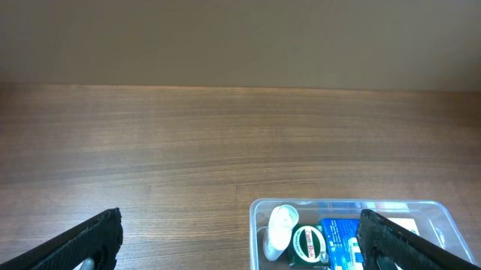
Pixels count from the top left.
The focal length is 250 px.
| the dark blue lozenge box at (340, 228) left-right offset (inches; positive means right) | +6.7 |
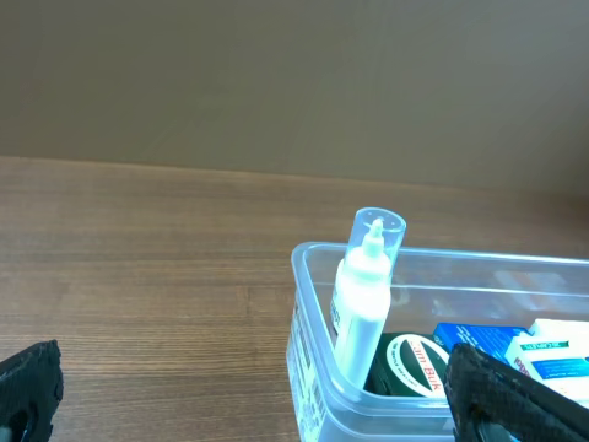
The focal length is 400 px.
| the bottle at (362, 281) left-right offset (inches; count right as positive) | +2.5 |
